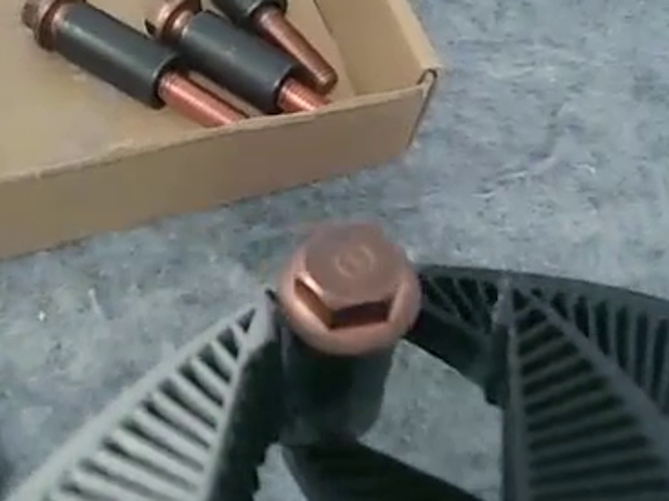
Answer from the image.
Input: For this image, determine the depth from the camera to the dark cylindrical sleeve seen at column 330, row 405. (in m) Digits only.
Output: 0.120
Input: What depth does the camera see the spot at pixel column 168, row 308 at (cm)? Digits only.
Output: 21.4
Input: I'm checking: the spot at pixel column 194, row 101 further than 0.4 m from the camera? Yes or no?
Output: no
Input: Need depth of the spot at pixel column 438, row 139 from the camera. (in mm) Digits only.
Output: 251
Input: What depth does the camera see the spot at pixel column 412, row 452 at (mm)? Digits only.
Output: 202
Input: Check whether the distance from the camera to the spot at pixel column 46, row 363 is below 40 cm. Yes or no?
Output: yes
